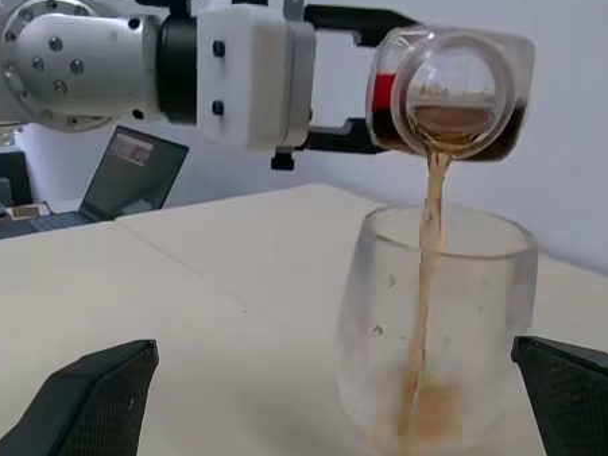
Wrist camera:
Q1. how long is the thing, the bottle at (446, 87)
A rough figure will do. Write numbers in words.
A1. fifty-five millimetres

